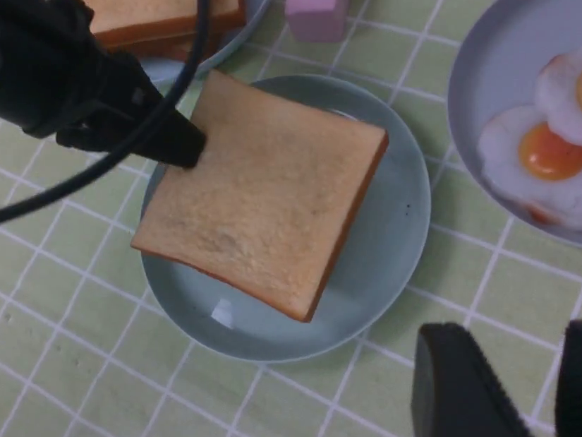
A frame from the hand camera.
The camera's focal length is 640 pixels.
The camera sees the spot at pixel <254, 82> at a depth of 17 inches.
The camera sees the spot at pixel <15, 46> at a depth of 11 inches.
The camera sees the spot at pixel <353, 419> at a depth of 14 inches.
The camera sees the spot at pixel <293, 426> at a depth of 14 inches.
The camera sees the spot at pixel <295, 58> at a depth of 18 inches.
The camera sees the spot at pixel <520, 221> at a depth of 15 inches.
